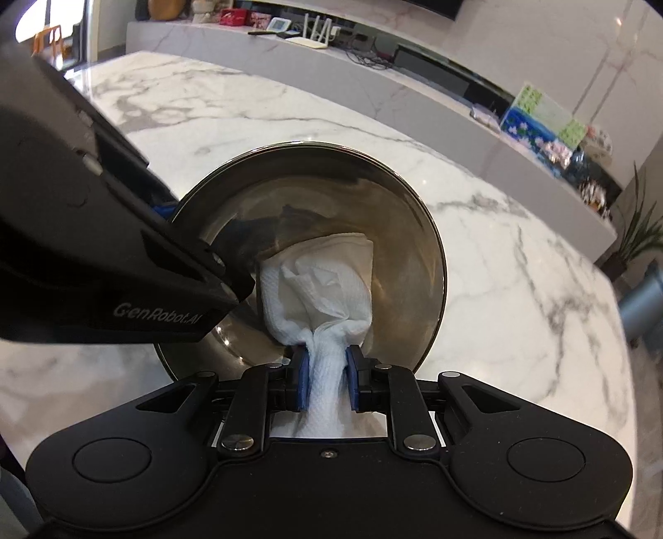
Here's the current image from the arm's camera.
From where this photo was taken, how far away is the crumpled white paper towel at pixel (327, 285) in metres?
0.139 m or so.
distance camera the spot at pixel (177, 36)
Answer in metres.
Estimated at 1.317 m.
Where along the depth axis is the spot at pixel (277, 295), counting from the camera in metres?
I'd estimate 0.140 m.
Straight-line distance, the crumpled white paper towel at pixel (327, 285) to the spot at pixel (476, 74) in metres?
Somewhere around 1.574 m.
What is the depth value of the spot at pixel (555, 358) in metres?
0.243 m, roughly.
